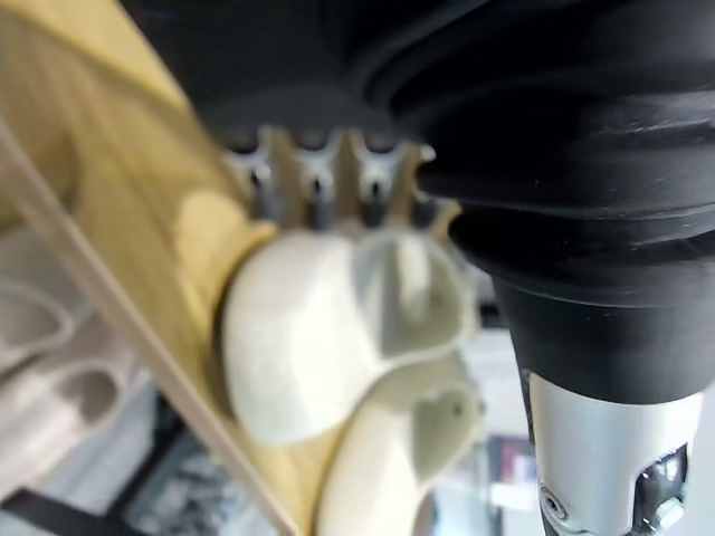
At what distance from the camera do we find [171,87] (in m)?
0.229

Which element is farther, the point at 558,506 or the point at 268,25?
the point at 558,506

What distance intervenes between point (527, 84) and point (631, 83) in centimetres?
1.5

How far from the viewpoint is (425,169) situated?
0.269 ft

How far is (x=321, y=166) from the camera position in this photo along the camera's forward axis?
5.12 inches

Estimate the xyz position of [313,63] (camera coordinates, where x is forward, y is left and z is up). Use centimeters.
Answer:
(7.0, 1.0, 4.5)

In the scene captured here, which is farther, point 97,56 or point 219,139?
point 97,56

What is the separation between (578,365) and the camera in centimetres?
9.1

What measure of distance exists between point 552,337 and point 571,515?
73mm

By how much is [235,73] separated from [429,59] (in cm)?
4.2

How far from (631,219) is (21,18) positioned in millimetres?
239

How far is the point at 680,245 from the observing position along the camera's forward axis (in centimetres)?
6.7

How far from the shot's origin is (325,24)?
0.061 m

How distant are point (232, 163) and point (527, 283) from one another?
104mm

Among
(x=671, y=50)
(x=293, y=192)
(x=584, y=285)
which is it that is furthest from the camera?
(x=293, y=192)

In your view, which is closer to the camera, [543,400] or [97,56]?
[543,400]

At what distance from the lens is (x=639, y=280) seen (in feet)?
0.219

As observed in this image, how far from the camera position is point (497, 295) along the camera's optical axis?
99mm

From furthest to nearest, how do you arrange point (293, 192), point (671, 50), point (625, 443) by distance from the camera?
point (293, 192), point (625, 443), point (671, 50)

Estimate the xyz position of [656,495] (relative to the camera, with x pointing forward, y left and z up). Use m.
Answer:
(0.103, -0.086, -0.061)

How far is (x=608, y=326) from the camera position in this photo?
80mm

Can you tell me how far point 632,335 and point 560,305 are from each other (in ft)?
0.052

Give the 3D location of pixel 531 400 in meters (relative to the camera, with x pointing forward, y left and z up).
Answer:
(0.113, -0.054, -0.036)
